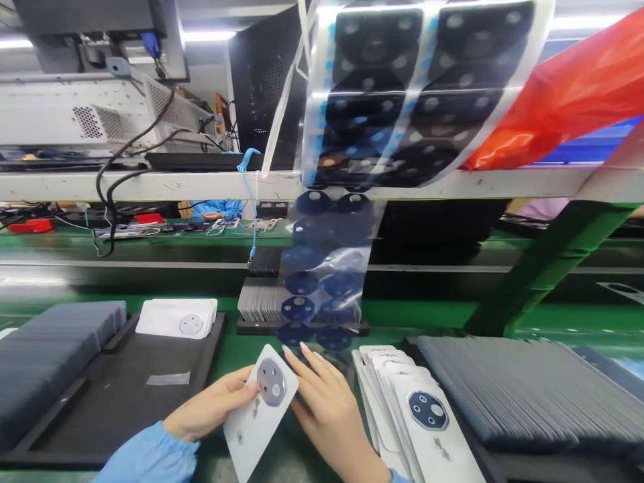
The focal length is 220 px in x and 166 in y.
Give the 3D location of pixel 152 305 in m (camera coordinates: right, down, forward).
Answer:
(-0.415, 0.212, 0.448)

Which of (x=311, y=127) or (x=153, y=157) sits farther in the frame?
(x=153, y=157)

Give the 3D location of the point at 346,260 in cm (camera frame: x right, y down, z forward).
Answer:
(3.2, 3.7, 32.6)

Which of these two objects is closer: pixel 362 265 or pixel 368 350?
pixel 362 265

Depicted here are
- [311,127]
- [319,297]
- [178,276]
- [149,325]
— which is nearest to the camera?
[311,127]

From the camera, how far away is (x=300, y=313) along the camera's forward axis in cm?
31.6

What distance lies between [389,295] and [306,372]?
71.2cm

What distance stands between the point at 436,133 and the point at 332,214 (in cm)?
16.4

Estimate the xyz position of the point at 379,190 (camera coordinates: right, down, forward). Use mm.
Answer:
(81, -100, 352)

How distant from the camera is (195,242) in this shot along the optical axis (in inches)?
39.78

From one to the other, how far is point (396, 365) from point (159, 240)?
3.808 ft

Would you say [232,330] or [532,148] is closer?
[532,148]

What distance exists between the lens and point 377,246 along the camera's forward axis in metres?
1.17

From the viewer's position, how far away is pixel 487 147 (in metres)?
0.34

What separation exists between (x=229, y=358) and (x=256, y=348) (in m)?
0.07

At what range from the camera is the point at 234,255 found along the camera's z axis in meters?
1.21

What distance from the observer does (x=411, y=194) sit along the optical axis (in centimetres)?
36.1

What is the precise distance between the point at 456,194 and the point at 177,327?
634mm

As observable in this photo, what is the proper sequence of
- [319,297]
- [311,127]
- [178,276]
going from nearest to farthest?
[311,127]
[319,297]
[178,276]

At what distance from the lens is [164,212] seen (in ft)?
4.50

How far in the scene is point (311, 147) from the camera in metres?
0.18

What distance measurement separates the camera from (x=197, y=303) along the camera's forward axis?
47.6 centimetres

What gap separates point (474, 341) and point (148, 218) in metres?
1.52
